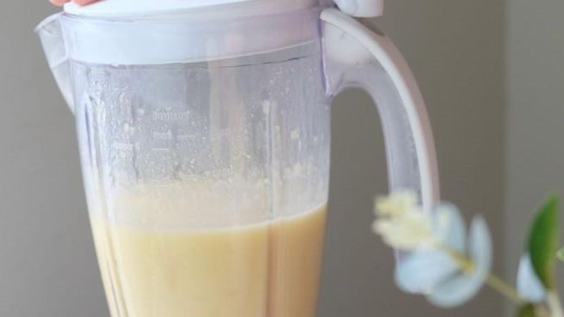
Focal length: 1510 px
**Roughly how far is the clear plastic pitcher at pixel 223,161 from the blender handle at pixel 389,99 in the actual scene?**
Approximately 99 millimetres.

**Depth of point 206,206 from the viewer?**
Approximately 832 millimetres.

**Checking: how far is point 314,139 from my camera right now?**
Approximately 877 millimetres.

